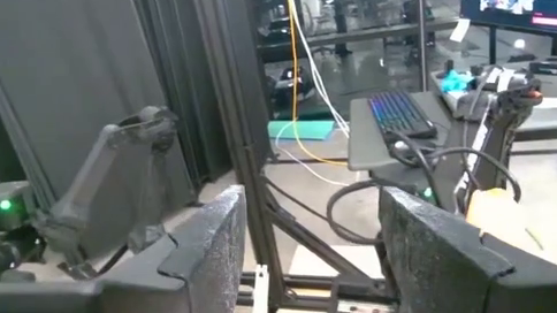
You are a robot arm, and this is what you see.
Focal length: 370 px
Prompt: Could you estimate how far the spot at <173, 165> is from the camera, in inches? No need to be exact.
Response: 105 in

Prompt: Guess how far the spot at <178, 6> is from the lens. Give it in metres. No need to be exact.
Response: 2.48 m

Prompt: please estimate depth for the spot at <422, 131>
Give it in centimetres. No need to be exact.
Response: 112 cm

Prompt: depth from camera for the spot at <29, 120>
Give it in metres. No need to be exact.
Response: 1.92 m

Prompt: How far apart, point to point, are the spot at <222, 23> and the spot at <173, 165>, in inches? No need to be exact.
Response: 89 in

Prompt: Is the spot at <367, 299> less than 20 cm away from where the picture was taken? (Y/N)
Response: N

